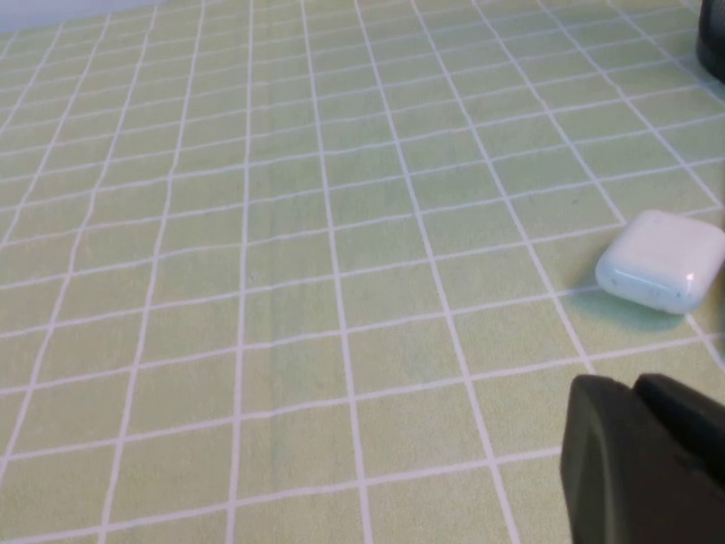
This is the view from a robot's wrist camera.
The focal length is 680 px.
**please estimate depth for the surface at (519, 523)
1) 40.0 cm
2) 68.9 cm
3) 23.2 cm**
3

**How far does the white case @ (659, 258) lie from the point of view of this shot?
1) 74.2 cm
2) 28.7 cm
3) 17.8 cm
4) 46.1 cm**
2

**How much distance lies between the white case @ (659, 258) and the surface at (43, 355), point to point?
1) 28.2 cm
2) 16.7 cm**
1

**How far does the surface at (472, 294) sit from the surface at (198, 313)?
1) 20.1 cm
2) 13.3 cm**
2

